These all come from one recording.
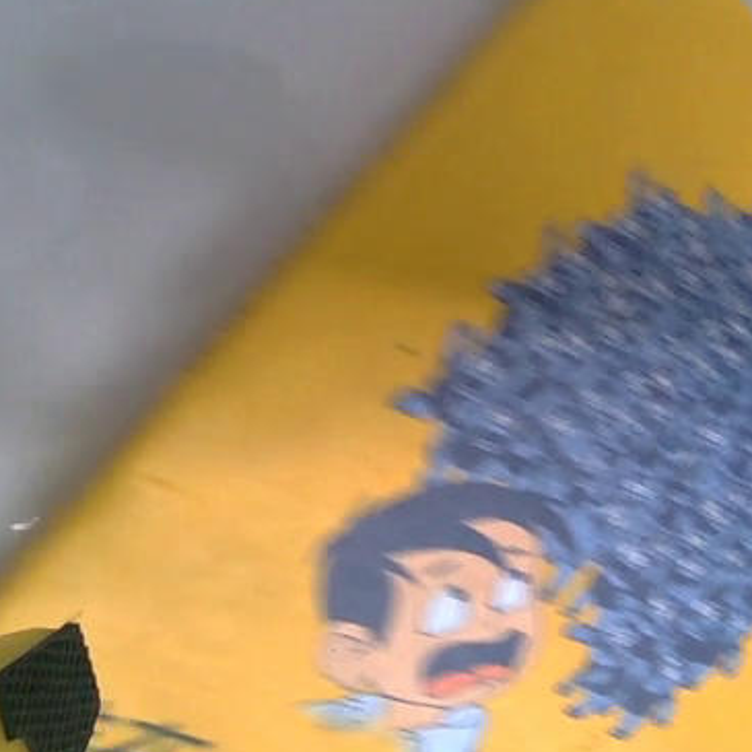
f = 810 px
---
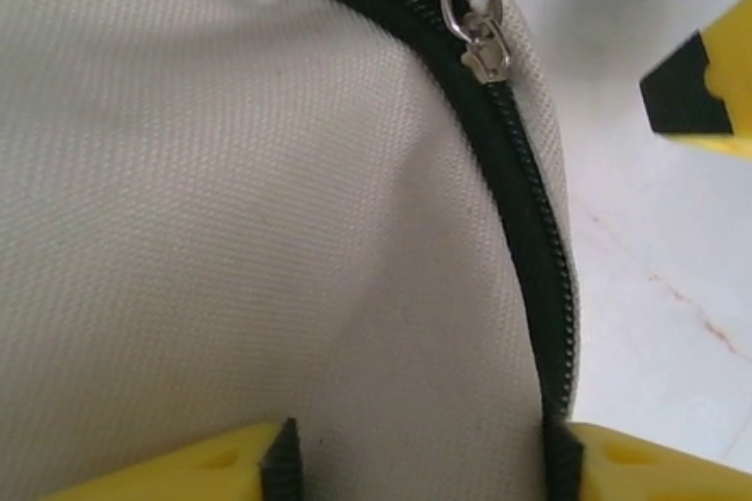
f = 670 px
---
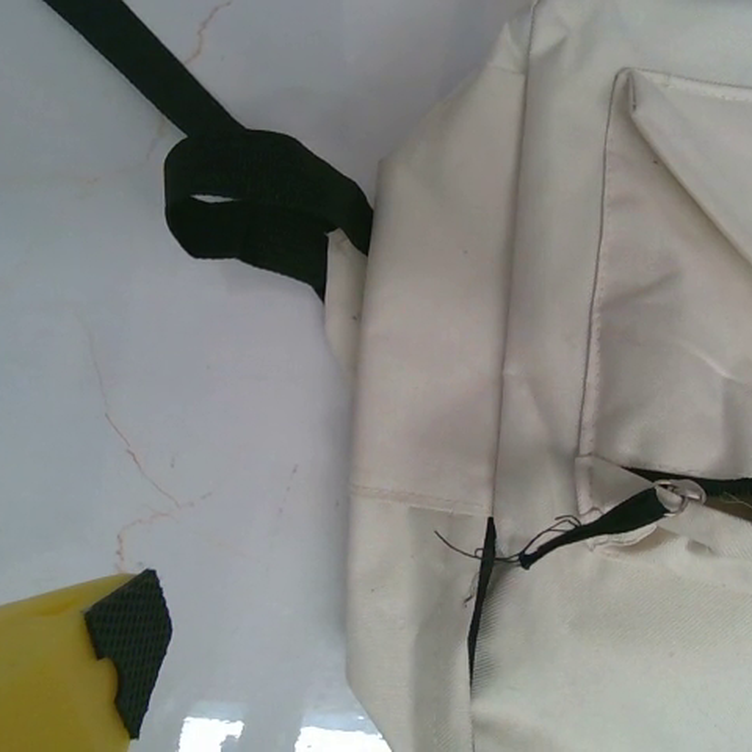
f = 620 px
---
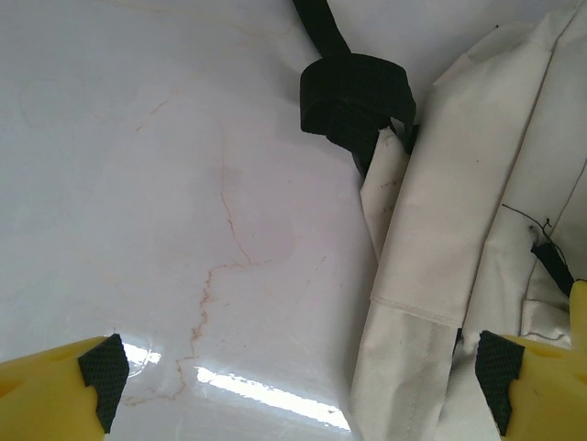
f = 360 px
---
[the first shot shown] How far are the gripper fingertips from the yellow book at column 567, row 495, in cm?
5 cm in a straight line.
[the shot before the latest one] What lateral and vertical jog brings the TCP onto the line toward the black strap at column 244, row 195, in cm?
It needs 7 cm left and 4 cm up.
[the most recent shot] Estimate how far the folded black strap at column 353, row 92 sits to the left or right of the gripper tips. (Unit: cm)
Approximately 3 cm right.
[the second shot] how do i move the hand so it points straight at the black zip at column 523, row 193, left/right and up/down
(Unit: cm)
I'd say 2 cm right and 3 cm up.
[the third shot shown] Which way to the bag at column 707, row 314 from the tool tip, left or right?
Right, no doubt.
